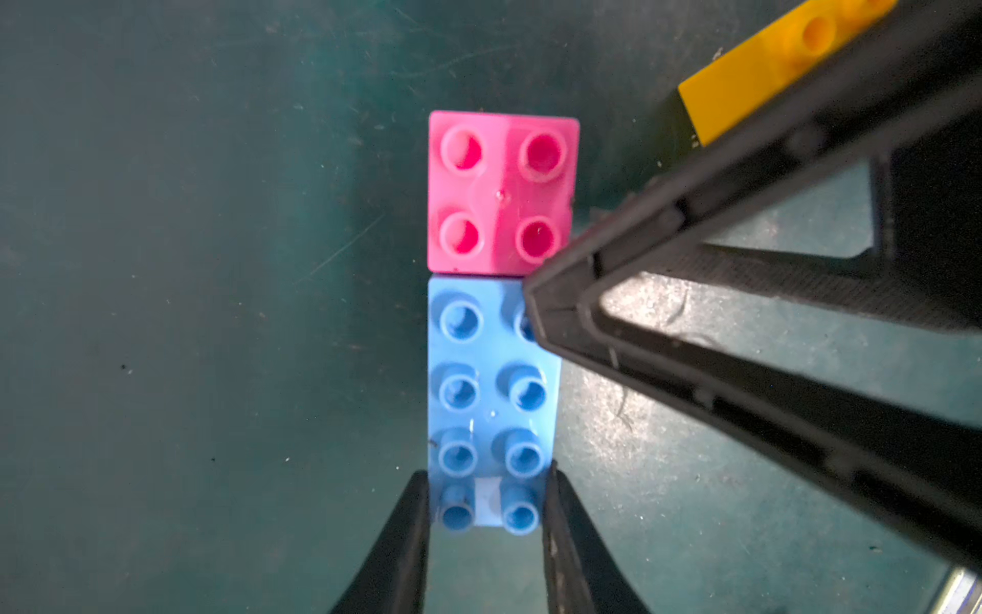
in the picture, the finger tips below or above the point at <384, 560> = above
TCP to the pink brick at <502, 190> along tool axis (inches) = 0.8
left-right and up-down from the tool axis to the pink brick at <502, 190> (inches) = right by 0.1, then up by 2.9
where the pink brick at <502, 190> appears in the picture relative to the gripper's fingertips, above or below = above
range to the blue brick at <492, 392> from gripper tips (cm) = 3.0
